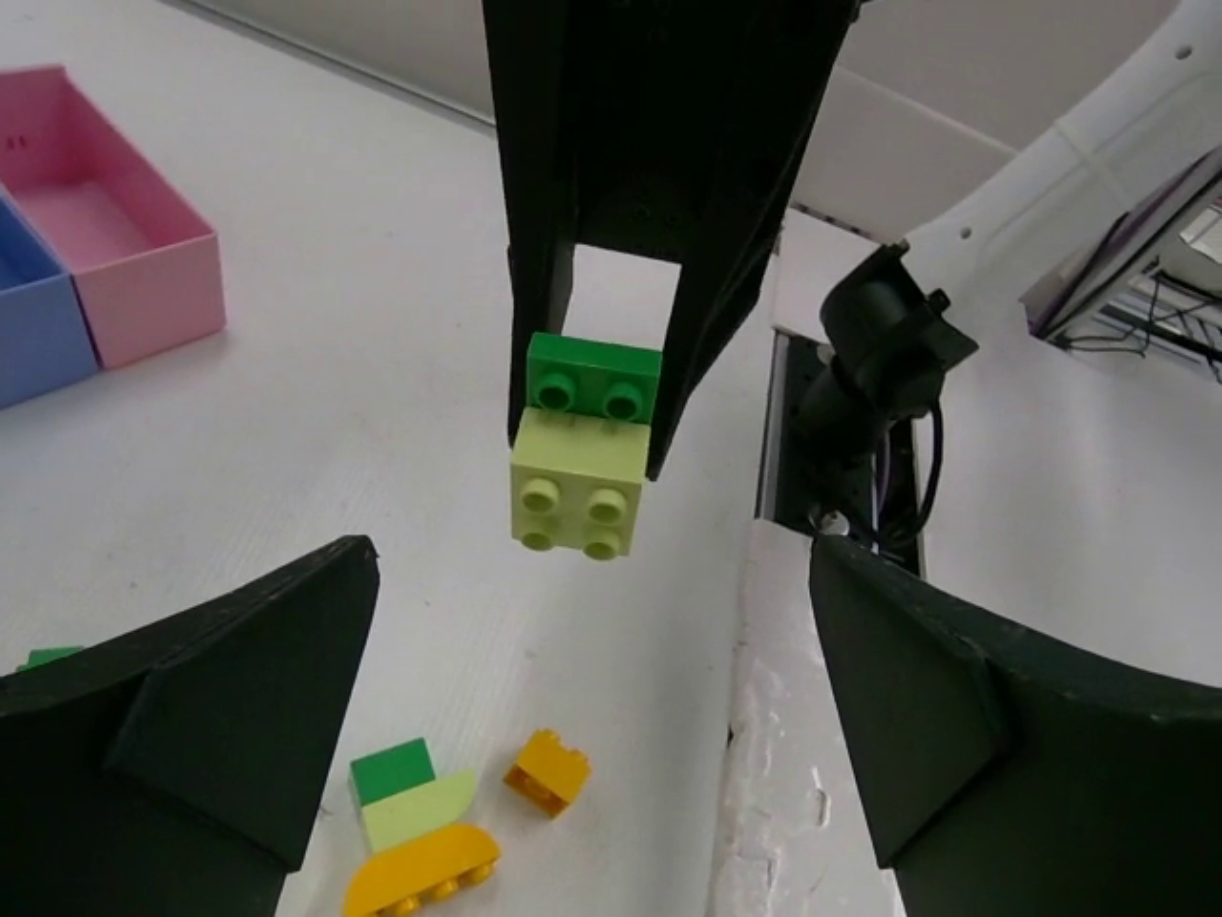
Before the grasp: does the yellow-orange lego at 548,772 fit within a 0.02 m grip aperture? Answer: no
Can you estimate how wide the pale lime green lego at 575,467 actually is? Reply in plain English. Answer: That'd be about 0.030 m.
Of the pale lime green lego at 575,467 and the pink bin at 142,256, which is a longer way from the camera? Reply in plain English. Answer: Farther: the pink bin
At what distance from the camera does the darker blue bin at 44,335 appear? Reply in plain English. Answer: The depth is 0.370 m.
